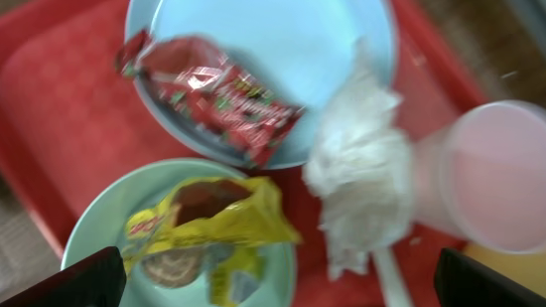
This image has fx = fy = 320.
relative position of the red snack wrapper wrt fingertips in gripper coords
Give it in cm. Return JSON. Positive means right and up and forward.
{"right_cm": -4.6, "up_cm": 2.2, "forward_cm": 12.0}
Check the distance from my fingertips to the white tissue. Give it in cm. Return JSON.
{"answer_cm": 9.6}
